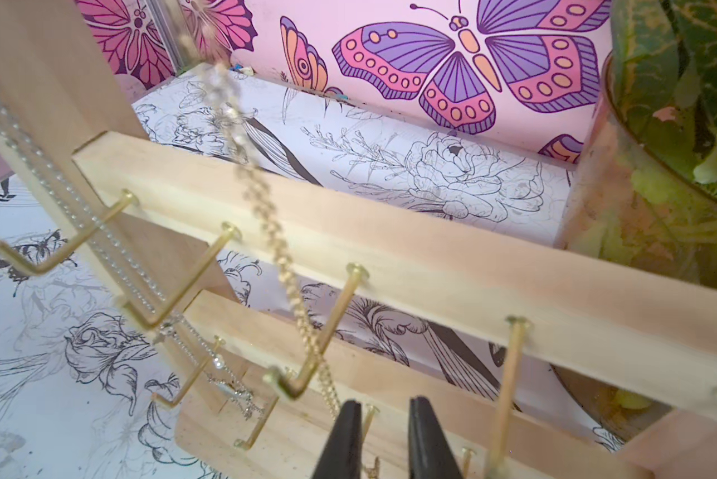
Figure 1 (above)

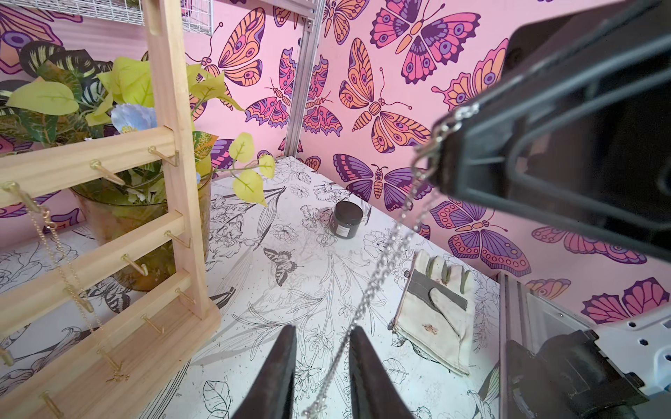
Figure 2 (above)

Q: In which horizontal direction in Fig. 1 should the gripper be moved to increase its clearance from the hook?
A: Left.
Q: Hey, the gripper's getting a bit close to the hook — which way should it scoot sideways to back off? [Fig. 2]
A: Right.
